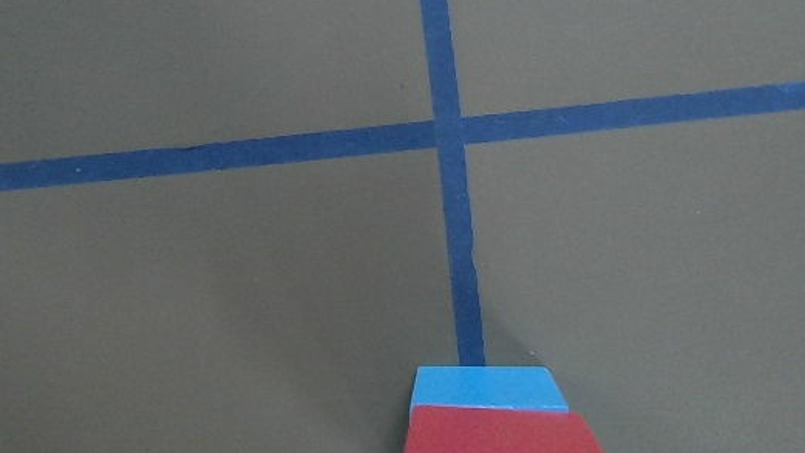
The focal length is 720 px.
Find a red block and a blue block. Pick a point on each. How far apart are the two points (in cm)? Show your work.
Red block: pixel (451, 439), depth: about 19.0 cm
Blue block: pixel (479, 379), depth: about 24.0 cm
Offset across the image: about 1.0 cm
Depth offset = 24.0 - 19.0 = 5.0 cm
Total distance = sqrt(offset across the image^2 + depth offset^2) = sqrt(1.0^2 + 5.0^2) = 5.1 cm
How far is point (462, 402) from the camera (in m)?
0.218
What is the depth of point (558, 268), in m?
0.262
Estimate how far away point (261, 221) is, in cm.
26.1
